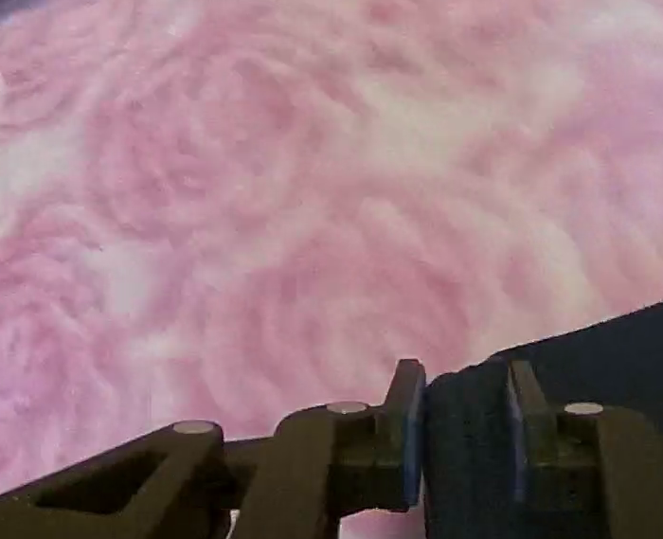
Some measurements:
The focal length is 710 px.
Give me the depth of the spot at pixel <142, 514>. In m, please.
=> around 0.077 metres
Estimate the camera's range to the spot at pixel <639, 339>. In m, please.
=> around 0.162 metres
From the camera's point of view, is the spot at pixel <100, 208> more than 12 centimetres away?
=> yes
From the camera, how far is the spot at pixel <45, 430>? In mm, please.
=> around 229 millimetres
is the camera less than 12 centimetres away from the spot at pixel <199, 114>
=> no
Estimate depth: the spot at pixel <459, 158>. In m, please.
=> around 0.220 metres
